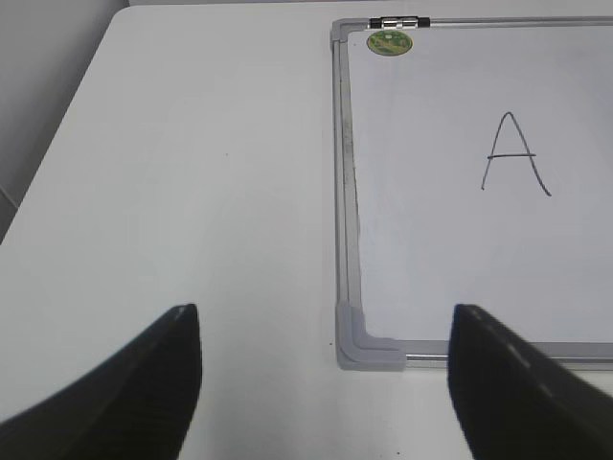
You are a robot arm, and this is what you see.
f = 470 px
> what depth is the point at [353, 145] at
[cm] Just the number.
47.6
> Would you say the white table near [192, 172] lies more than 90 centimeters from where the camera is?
Nope.
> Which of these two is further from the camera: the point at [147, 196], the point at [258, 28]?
point at [258, 28]
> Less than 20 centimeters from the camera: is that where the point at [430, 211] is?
Nope.
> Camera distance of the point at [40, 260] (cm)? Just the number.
40.7
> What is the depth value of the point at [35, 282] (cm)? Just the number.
39.3
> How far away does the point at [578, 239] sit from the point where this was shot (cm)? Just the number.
39.5
